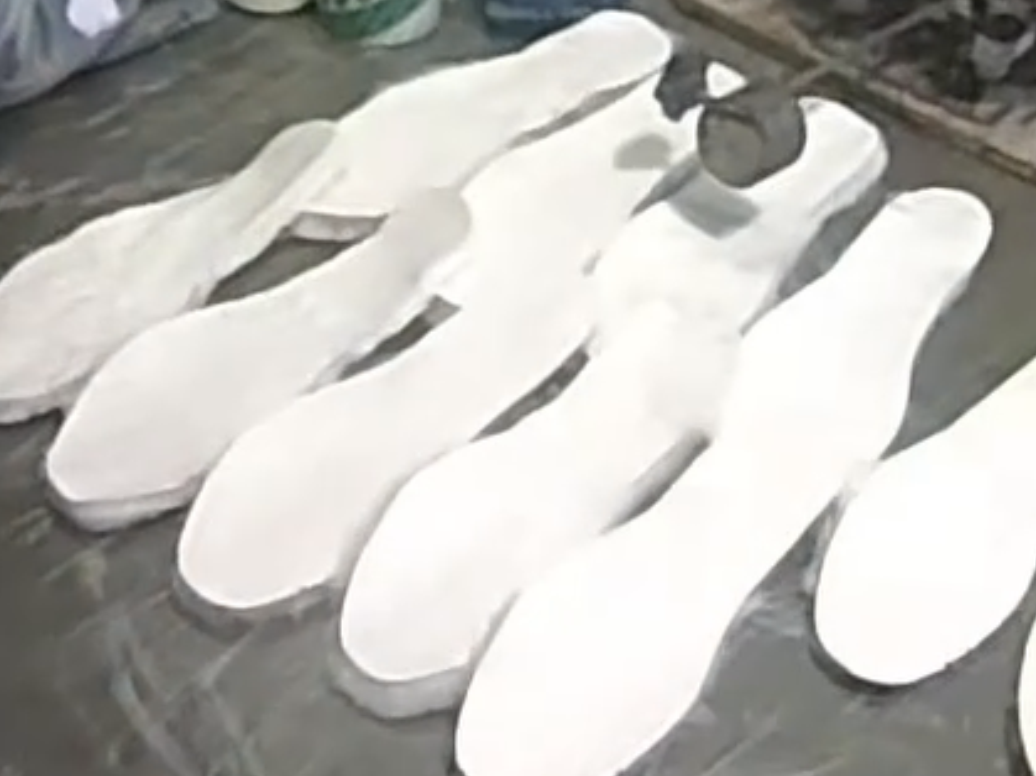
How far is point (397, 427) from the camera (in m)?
0.758
